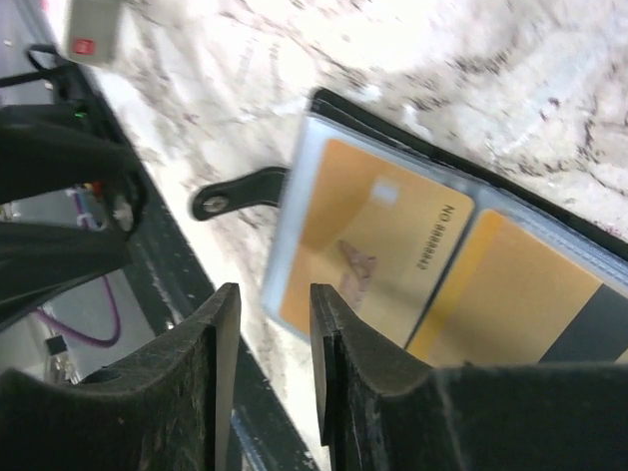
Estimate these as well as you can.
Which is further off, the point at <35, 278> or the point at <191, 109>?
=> The point at <191, 109>.
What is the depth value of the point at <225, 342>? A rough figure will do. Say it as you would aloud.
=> Eleven centimetres.
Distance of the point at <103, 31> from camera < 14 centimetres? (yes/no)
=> No.
